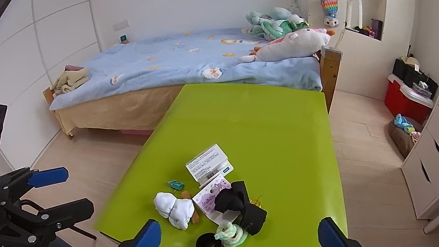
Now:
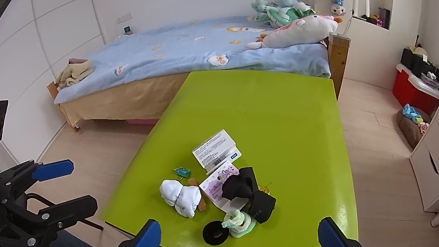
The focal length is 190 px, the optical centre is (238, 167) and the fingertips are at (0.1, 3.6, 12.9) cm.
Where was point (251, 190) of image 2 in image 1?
[243, 203]
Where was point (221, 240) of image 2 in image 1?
out of view
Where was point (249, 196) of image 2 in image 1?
[241, 209]
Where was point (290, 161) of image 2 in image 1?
[281, 174]
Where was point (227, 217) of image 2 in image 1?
[220, 229]
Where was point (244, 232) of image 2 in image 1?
[236, 244]
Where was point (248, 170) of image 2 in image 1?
[240, 183]
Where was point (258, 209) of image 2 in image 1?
[250, 222]
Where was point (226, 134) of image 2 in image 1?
[218, 149]
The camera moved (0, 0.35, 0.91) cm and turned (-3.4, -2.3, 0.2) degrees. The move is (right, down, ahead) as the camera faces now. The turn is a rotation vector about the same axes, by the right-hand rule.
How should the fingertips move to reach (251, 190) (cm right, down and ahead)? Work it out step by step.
In image 1: (243, 203)
Lens distortion: small
Without the rotation = (243, 203) rotated by (3.4, 2.3, -0.2) degrees = (251, 191)
Shift in y = 191 - 190 = 1 px, too small to triangulate
Depth by eye ≈ 26.1 cm
Right of the camera = (x - centre x) * depth / focal length = (251 - 238) * 26.1 / 190 = 1.8 cm
Down from the camera = (y - centre y) * depth / focal length = (190 - 167) * 26.1 / 190 = 3.2 cm
Offset = (right, down, depth) - fingertips = (1.8, 3.2, 26.1) - (0.1, 3.6, 12.9) = (1.7, -0.4, 13.2) cm
If I closed now, would that point be between the fingertips? no
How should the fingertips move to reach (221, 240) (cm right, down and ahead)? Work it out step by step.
In image 1: out of view, so can't triangulate
Depth by eye ≈ 24.2 cm
Right of the camera ≈ -2.2 cm
Down from the camera ≈ 9.7 cm
Offset = (right, down, depth) - fingertips = (-2.2, 9.7, 24.2) - (0.1, 3.6, 12.9) = (-2.3, 6.1, 11.3) cm
If I closed now, would that point be between the fingertips? no
